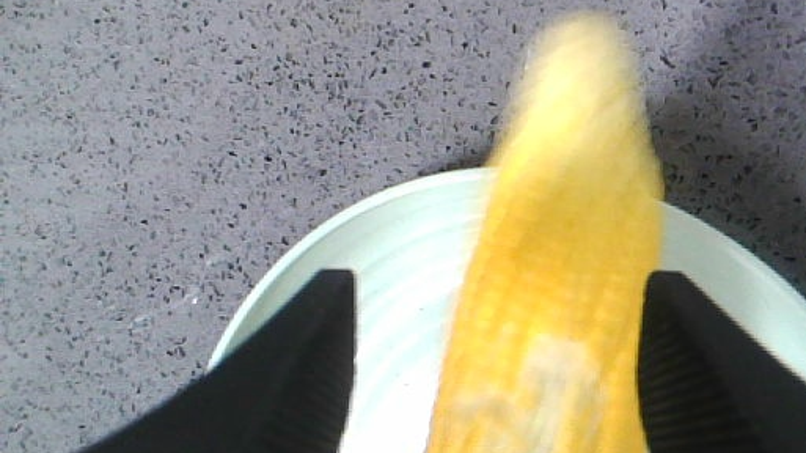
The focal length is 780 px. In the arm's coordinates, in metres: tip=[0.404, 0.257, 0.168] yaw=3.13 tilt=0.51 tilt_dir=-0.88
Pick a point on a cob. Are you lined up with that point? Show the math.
Cob: pixel (536, 447)
Where the gripper would land: (568, 283)
Offset right in the picture ≈ -0.006 m
Offset up in the picture ≈ -0.034 m
Picture right, in the arm's axes = (cos(yaw), sin(yaw)) = (cos(3.13), sin(3.13)) = (-1.000, 0.012)
Picture up, in the arm's axes = (-sin(yaw), cos(yaw)) = (-0.012, -1.000)
Move = offset right × picture right + offset up × picture up = -0.006 × (-1.000, 0.012) + (-0.034) × (-0.012, -1.000) = (0.006, 0.034) m
Target = tip + move = (0.404, 0.257) + (0.006, 0.034) = (0.410, 0.291) m
Length of the move = √(0.006² + 0.034²) = 0.035 m
Lined up (within 0.02 m)? 0.035 ≥ 0.02, so no
